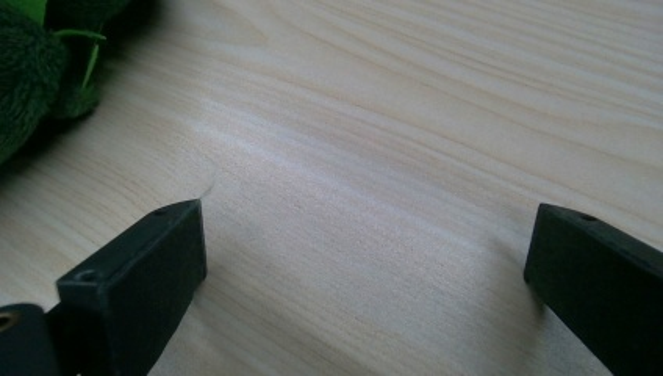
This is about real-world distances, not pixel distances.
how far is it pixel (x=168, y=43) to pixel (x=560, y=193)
approx. 0.158 metres
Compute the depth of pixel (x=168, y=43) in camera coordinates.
approx. 0.141 metres
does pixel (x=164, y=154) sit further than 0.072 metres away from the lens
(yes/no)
yes
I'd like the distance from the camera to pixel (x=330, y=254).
approx. 0.100 metres
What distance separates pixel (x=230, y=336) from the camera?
approx. 0.090 metres
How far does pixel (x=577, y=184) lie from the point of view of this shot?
approx. 0.109 metres
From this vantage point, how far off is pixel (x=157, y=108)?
approx. 0.125 metres
